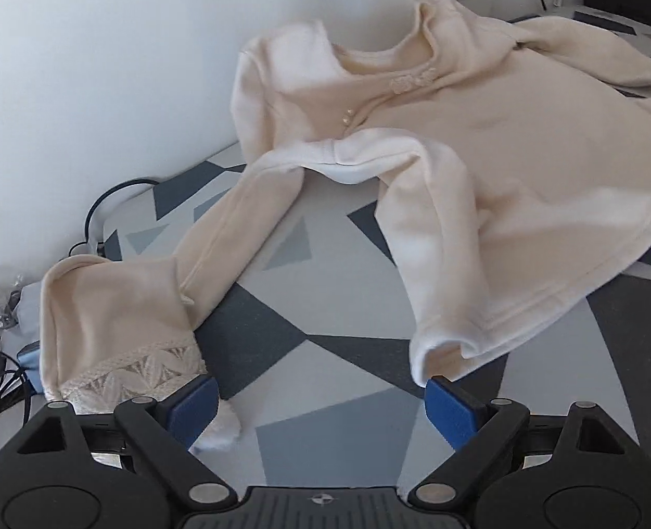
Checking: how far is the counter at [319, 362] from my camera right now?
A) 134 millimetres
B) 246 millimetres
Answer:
B
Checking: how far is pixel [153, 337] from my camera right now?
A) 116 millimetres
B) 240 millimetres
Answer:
B
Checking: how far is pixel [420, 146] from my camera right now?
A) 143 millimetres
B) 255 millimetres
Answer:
B
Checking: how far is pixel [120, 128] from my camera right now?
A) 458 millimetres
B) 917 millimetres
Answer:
A
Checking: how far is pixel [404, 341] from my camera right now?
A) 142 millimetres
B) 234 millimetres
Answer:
B
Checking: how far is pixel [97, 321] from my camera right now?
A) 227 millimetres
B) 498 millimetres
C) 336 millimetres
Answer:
A
